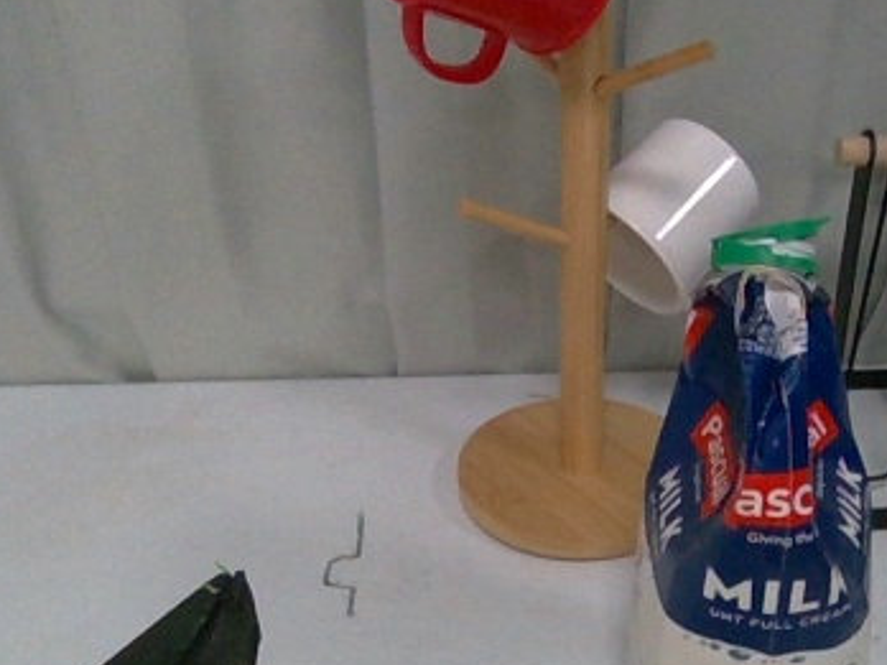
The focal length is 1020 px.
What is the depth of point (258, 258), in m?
0.55
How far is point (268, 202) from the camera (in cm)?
53.3
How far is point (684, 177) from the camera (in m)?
0.46
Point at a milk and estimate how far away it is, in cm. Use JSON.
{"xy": [753, 587], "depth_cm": 27.1}
